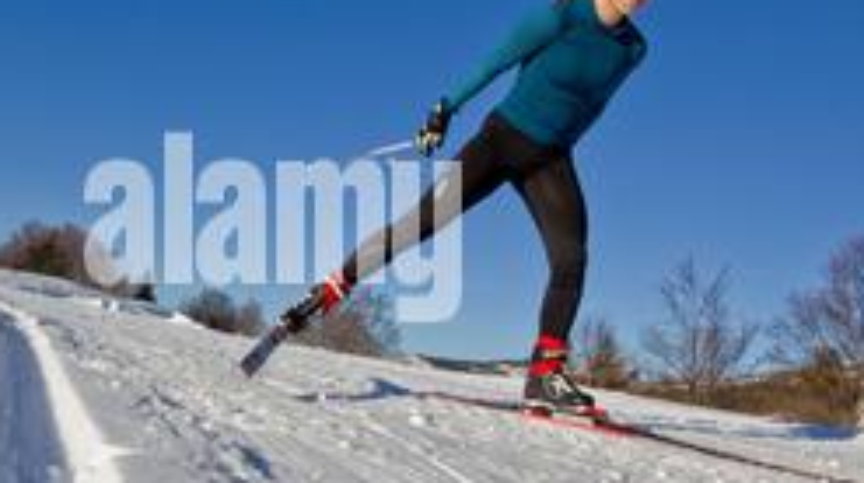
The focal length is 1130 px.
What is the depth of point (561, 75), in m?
3.420
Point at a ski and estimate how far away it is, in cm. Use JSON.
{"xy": [662, 439], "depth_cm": 335.6}
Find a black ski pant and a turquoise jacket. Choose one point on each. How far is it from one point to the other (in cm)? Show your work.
Black ski pant: at (484, 180), depth ≈ 348.9 cm
Turquoise jacket: at (557, 71), depth ≈ 342.5 cm
Gap across the image ≈ 38.8 cm
Depth gap = 348.9 − 342.5 = 6.4 cm
Total distance = √(gap across the image² + depth gap²) = √(38.8² + 6.4²) = 39.3 cm
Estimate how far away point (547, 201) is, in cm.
345.0
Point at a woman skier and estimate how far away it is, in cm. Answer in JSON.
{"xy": [526, 152], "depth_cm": 344.2}
